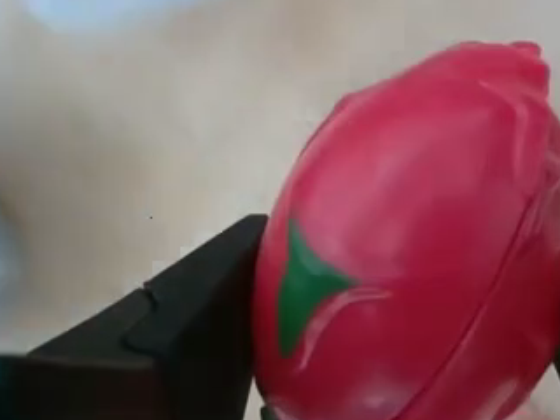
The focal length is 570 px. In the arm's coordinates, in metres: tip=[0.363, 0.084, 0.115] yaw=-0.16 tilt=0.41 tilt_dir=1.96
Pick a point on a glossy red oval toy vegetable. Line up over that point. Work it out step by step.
Glossy red oval toy vegetable: at (415, 249)
Spot straight below the gripper: (405, 246)
Gap right in the picture ≈ 0.006 m
Gap up in the picture ≈ 0.006 m
Picture right, in the arm's axes = (cos(yaw), sin(yaw)) = (cos(-0.16), sin(-0.16)) = (0.987, -0.159)
Picture up, in the arm's axes = (-sin(yaw), cos(yaw)) = (0.159, 0.987)
Move = gap right × picture right + gap up × picture up = 0.006 × (0.987, -0.159) + 0.006 × (0.159, 0.987) = (0.007, 0.005) m
Target = tip + move = (0.363, 0.084) + (0.007, 0.005) = (0.370, 0.089) m
Length of the move = √(0.007² + 0.005²) = 0.009 m
Lined up already (within 0.02 m)? 0.009 < 0.02, so yes
